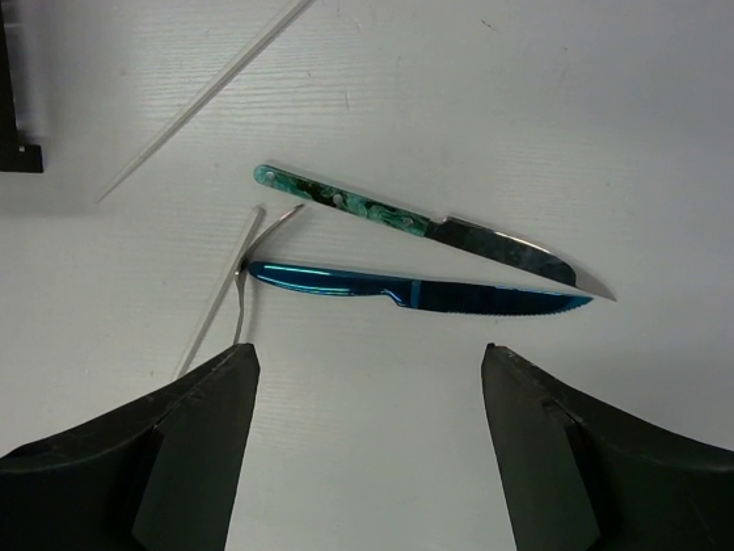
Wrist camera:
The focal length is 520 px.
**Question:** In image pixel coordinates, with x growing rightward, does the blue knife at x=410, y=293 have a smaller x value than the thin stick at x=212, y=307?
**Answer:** no

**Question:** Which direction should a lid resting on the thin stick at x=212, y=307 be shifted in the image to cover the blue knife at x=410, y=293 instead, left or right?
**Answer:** right

